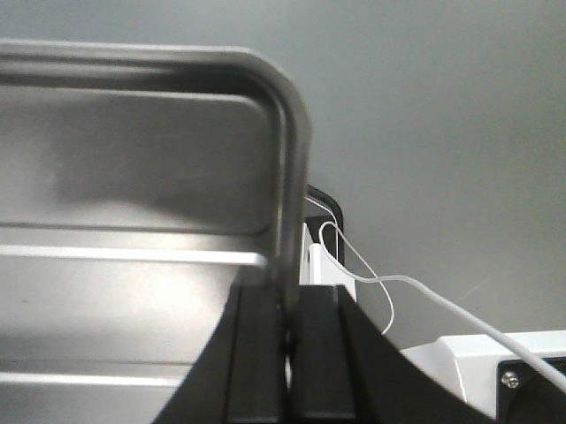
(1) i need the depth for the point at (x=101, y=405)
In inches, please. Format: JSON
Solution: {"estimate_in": 6.7}
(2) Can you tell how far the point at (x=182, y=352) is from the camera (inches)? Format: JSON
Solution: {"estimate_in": 6.6}
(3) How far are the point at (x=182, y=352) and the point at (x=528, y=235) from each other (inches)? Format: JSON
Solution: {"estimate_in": 45.4}
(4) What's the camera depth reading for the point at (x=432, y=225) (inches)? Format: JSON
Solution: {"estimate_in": 39.2}
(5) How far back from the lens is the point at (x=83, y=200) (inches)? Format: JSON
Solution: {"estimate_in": 5.6}
